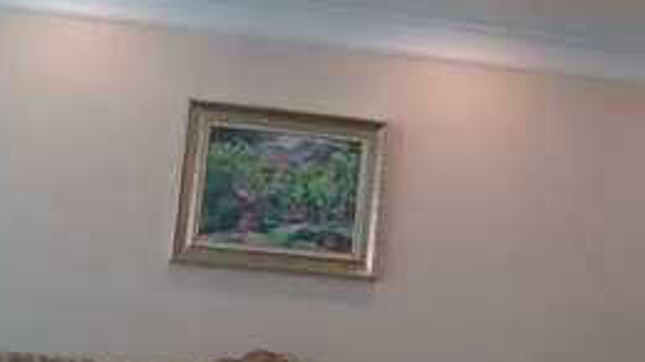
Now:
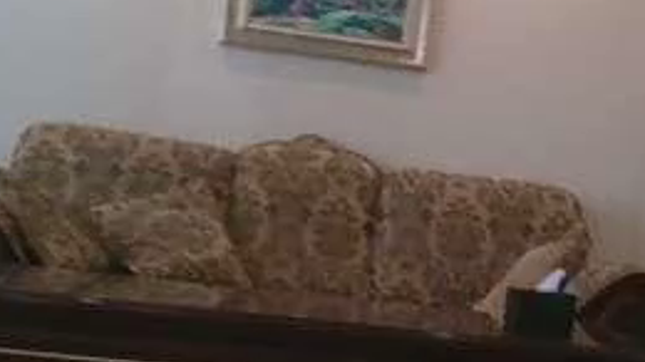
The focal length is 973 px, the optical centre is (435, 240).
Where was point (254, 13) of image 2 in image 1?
[202, 231]
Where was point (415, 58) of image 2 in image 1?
[365, 268]
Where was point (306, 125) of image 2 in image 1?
[257, 341]
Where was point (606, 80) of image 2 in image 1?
[556, 281]
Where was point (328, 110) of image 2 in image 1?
[279, 324]
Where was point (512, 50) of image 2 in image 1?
[461, 256]
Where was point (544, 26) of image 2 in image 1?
[492, 230]
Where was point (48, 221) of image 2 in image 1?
out of view
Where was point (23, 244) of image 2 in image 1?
out of view
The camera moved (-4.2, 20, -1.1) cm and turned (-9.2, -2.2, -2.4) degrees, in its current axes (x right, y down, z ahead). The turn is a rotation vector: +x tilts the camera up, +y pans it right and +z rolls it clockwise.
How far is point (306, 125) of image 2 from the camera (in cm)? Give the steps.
Same point in image 1: (257, 341)
Lens distortion: small
Corrected for the turn = (257, 341) rotated by (9.2, 2.2, 2.4) degrees = (295, 178)
Shift in y = 178 − 125 = 53 px
Pixels from centre = 178 − 240 = -62 px
Depth = (focal length × move down − pixels from centre × move ahead) / shift = (973 × 20 − (-62) × (-1.1)) / 53 = (19460 − 68.2) / 53 = 19391.8 / 53 = 365.9 cm
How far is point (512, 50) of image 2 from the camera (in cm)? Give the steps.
Same point in image 1: (461, 256)
Lens distortion: small
Corrected for the turn = (461, 256) rotated by (9.2, 2.2, 2.4) degrees = (502, 101)
Shift in y = 101 − 50 = 51 px
Pixels from centre = 101 − 240 = -139 px
Depth = (focal length × move down − pixels from centre × move ahead) / shift = (973 × 20 − (-139) × (-1.1)) / 51 = (19460 − 152.9) / 51 = 19307.1 / 51 = 378.6 cm
